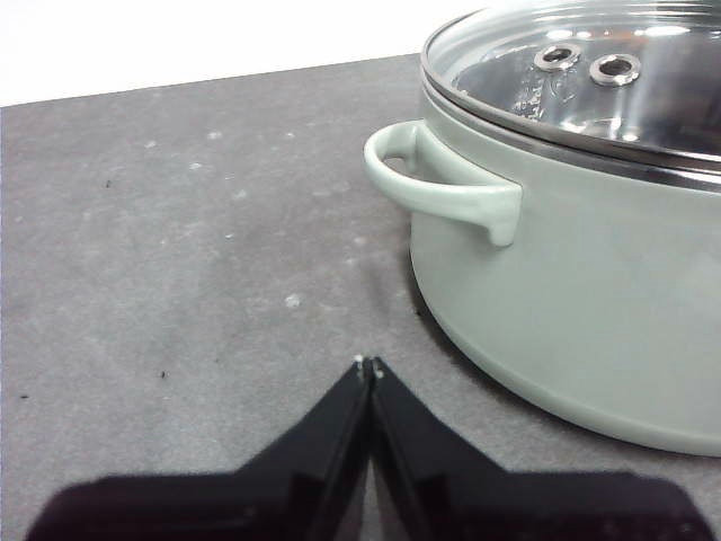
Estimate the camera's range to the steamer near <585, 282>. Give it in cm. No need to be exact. Estimated at 18 centimetres.
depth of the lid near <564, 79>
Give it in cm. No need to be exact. About 30 centimetres.
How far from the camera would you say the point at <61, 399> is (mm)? 268 millimetres.
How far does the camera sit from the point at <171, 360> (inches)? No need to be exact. That's 11 inches.
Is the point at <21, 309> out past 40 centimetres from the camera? no
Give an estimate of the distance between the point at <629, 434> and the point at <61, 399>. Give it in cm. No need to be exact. Roughly 27 centimetres in a straight line.
